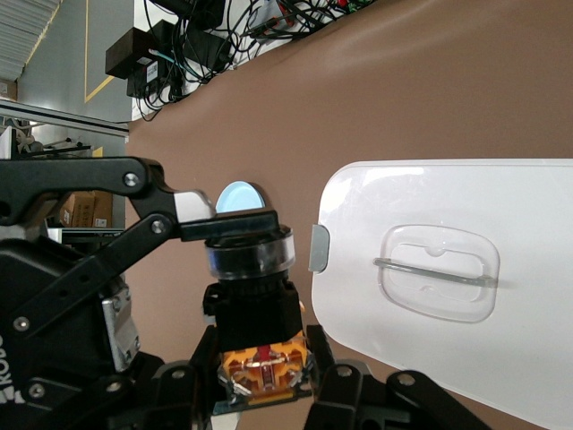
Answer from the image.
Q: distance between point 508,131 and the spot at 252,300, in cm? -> About 47.0 cm.
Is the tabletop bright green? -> No, it's brown.
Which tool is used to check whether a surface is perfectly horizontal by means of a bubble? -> A spirit level
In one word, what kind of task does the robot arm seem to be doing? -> Manipulation
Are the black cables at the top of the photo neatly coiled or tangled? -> The black cables are tangled.
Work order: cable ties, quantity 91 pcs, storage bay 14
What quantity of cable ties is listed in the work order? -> The work order lists 91 pieces of cable ties.
